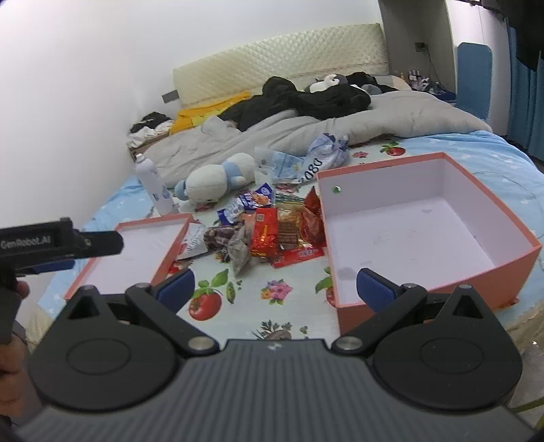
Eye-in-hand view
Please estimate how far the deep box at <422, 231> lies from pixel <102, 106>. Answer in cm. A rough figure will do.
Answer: About 221 cm.
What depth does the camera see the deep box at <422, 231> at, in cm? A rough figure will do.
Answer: The camera is 45 cm from the deep box at <422, 231>.
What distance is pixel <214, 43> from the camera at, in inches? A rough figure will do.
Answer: I'd estimate 69 in.
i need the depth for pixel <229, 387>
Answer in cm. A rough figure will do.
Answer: Somewhere near 4 cm.
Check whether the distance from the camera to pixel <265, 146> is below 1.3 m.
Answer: Yes.
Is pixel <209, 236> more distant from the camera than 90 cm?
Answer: No.
